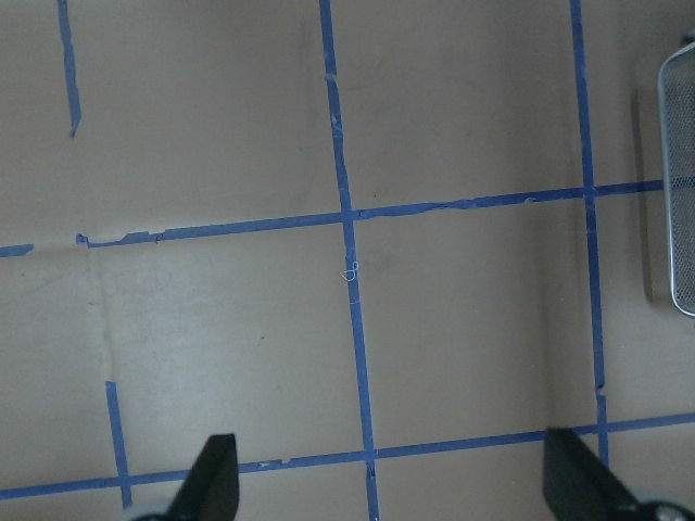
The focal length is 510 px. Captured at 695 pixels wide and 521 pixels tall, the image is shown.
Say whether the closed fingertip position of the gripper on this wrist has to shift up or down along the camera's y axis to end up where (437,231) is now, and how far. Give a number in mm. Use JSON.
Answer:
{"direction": "up", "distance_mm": 86}

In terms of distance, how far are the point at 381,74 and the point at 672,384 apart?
423 millimetres

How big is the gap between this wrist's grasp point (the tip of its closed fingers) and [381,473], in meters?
0.381

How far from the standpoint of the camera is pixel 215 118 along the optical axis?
47.4cm

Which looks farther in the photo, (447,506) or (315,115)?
(447,506)

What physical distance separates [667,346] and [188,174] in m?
0.501

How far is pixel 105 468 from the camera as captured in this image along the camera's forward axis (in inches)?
19.60

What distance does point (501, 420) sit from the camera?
50.6cm

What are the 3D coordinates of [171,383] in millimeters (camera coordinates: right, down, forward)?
(-174, 120, 493)

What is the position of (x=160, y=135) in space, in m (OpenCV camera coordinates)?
(-0.178, -0.118, 0.474)

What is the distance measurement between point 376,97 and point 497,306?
0.768 feet

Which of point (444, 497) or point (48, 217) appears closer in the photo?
point (48, 217)

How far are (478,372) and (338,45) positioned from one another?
0.343 m

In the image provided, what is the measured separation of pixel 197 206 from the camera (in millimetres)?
480

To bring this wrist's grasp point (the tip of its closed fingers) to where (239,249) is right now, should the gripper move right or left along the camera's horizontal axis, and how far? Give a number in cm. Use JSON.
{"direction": "left", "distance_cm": 11.7}

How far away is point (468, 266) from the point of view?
19.39 inches

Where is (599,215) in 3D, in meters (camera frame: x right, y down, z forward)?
(0.244, -0.044, 0.492)

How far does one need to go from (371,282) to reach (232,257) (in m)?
0.136

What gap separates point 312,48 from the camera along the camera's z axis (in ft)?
1.547

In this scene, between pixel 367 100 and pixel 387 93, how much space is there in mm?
19

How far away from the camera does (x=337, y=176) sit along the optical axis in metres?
0.482

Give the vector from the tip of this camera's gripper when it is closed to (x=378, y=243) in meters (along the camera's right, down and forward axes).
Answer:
(0.016, -0.074, 0.328)

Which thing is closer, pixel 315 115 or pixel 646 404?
pixel 315 115

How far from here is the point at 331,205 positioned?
19.05 inches

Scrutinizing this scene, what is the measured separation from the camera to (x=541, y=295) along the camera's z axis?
0.497 metres
